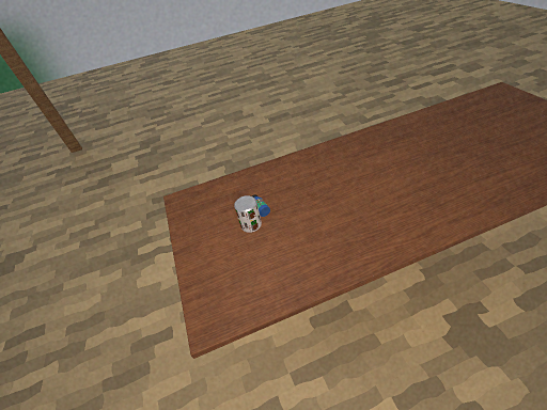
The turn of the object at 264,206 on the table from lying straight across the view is 61°.
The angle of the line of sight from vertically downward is 45°.
